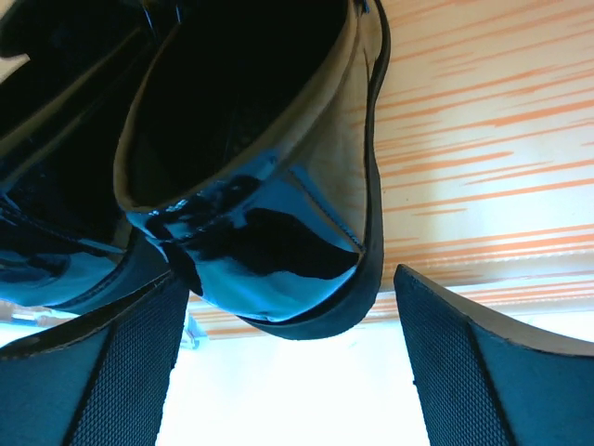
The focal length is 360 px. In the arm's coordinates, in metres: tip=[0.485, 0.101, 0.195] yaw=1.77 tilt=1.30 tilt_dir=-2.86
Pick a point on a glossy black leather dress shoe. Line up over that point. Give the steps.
Glossy black leather dress shoe: at (72, 255)
Where the gripper would land: (354, 332)
Error right in the image ≈ -0.087 m
Error up in the image ≈ 0.007 m
Image right, in the arm's axes = (cos(yaw), sin(yaw)) = (cos(1.77), sin(1.77)) = (-0.198, 0.980)
Image up, in the arm's axes = (-sin(yaw), cos(yaw)) = (-0.980, -0.198)
Move = error right * image right + error up * image up = -0.087 * (-0.198, 0.980) + 0.007 * (-0.980, -0.198) = (0.010, -0.087) m
Goal = tip + move = (0.485, 0.101) + (0.010, -0.087) = (0.495, 0.014) m
Length of the move = sqrt(0.010^2 + (-0.087)^2) = 0.088 m
Lined up already (within 0.02 m)? 0.088 >= 0.02, so no
